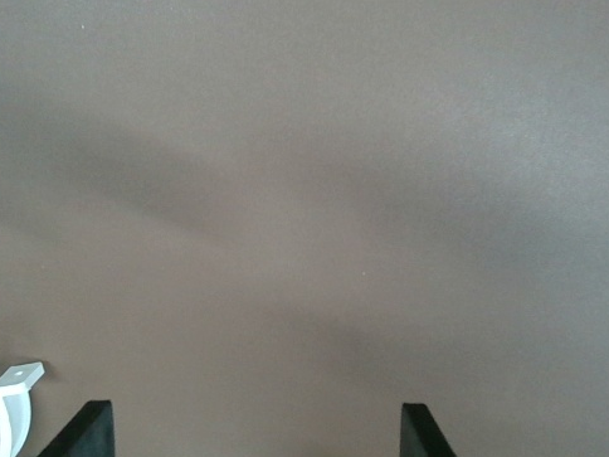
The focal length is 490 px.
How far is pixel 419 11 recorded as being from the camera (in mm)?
250

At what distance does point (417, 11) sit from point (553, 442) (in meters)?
0.30

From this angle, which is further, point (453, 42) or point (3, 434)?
point (3, 434)

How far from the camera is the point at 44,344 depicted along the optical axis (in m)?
0.30

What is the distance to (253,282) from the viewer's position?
0.29 metres

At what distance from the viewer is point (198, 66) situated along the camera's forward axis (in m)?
0.25

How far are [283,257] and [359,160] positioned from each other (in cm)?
7.1

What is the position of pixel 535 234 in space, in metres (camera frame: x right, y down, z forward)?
(0.136, 0.004, 0.291)

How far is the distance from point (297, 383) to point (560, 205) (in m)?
0.19

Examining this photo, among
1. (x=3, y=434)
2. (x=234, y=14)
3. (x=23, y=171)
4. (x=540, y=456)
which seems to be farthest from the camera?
(x=540, y=456)

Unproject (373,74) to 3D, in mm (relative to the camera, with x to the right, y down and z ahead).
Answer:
(36, -80, 259)

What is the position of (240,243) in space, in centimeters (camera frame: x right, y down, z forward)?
(-3.8, 0.9, 28.6)

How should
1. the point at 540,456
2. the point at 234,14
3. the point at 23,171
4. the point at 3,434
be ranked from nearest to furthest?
the point at 234,14
the point at 23,171
the point at 3,434
the point at 540,456

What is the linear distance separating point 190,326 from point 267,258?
0.220ft

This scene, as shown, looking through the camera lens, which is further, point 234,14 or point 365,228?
point 365,228

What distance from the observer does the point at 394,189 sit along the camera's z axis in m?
0.28

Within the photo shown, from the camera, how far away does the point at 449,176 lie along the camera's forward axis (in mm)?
278

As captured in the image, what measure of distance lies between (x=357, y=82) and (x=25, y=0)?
0.17 meters

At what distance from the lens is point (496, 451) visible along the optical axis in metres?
0.34

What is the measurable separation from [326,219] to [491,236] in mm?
98

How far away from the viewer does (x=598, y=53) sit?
26.0 centimetres

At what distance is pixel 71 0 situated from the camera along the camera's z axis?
0.795ft

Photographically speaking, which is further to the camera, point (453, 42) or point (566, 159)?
point (566, 159)
